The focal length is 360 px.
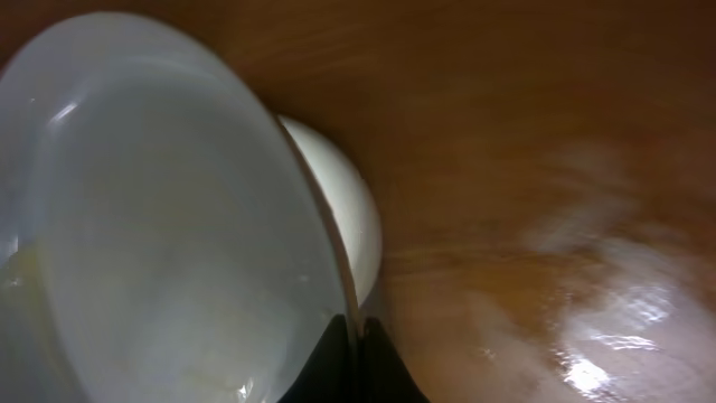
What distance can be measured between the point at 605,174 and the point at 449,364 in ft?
0.615

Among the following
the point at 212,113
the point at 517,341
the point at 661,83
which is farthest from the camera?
the point at 517,341

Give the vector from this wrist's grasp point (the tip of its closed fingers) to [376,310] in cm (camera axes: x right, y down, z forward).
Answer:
(1.8, 5.7, 20.5)

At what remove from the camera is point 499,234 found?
0.890 feet

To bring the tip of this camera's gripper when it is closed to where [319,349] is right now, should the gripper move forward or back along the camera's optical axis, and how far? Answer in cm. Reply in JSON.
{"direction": "back", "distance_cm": 2.2}

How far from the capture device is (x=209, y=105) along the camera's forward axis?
118 millimetres

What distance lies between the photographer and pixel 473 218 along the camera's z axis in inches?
10.73

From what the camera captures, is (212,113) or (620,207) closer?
(212,113)

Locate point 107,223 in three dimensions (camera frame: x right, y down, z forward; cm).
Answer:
(-9.6, 0.9, 14.1)

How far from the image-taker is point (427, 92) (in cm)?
26.2

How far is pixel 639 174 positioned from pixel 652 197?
0.019 meters

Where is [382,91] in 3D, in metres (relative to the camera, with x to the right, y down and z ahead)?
(0.020, -0.080, 0.268)

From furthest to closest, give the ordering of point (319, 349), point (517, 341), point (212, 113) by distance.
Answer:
point (517, 341) > point (212, 113) > point (319, 349)

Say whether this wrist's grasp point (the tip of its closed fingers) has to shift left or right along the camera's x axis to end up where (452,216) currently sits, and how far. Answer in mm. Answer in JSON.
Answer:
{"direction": "right", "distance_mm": 74}

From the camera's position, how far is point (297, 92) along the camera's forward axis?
0.918 ft

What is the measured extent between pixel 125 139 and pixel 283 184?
5.9 centimetres

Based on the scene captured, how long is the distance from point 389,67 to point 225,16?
0.135 meters

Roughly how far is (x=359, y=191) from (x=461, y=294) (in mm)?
115

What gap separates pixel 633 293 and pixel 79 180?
341 mm

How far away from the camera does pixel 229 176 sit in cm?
12.4

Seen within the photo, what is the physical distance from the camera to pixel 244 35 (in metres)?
0.279

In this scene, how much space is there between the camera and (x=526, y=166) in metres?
0.259

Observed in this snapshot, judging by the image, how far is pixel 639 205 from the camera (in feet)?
0.822

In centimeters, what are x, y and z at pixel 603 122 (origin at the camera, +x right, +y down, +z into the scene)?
(16.9, -5.3, 24.5)

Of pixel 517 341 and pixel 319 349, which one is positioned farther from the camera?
pixel 517 341

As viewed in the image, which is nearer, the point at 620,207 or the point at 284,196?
the point at 284,196

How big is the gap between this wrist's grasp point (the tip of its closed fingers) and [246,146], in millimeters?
69
